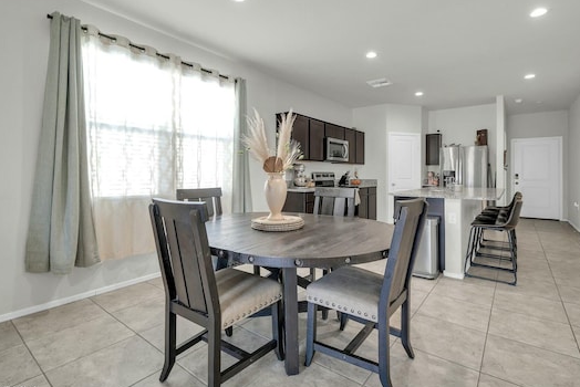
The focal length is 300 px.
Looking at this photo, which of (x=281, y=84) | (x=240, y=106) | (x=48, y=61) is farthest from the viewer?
(x=281, y=84)

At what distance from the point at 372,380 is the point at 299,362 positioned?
0.40m

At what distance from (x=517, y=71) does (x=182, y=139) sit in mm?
4526

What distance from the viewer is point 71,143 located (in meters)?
2.52

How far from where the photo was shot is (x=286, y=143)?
197 cm

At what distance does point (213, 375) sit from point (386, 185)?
207 inches

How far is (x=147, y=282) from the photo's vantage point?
3.19m

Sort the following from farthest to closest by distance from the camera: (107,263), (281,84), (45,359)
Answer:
(281,84), (107,263), (45,359)

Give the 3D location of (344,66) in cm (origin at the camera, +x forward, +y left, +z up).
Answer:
(394, -75, 172)

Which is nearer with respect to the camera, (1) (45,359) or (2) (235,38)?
(1) (45,359)

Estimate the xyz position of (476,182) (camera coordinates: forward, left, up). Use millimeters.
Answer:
(5969, -3901, 226)

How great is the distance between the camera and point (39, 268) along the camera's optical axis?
2494 mm

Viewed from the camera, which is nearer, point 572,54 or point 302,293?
point 302,293

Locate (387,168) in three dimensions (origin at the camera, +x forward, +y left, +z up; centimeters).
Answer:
(597, -202, 52)

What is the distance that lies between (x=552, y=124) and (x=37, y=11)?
28.8 feet

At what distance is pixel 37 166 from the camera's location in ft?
8.09

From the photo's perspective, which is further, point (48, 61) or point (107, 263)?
point (107, 263)

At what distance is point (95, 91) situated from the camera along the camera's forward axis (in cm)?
269

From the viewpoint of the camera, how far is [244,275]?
179cm

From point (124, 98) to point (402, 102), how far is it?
4.94 metres

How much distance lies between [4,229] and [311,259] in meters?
2.41

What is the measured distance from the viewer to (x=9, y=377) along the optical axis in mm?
1783

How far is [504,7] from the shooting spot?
238 centimetres
